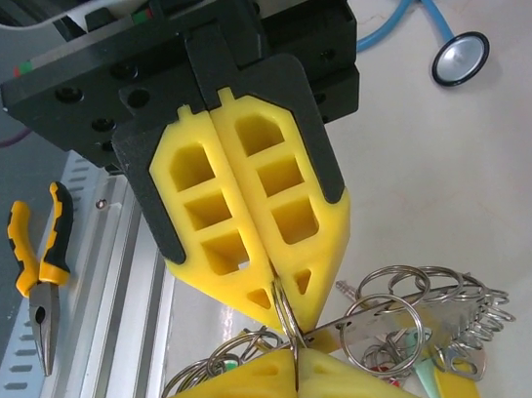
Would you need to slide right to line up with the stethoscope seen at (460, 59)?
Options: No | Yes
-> Yes
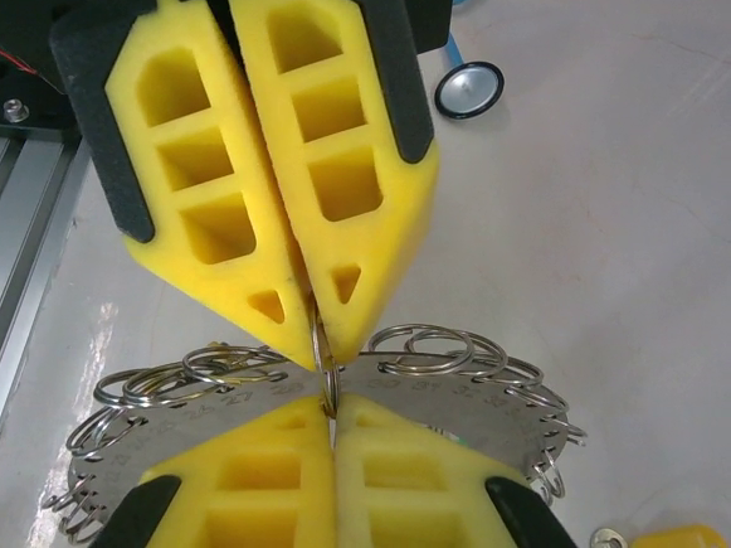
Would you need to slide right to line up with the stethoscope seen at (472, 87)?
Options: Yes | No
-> Yes
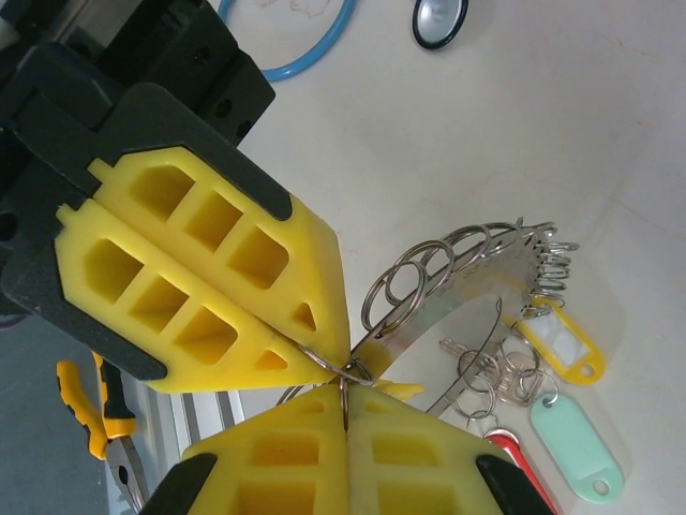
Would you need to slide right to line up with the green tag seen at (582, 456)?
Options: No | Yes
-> Yes
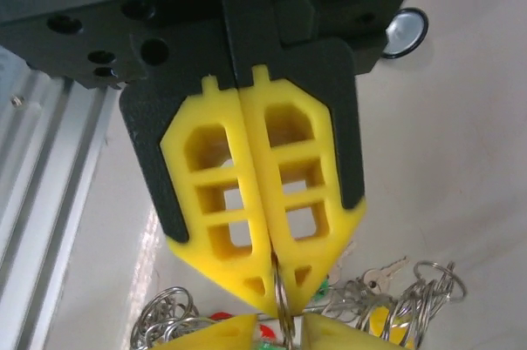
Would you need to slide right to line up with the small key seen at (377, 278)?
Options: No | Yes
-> Yes
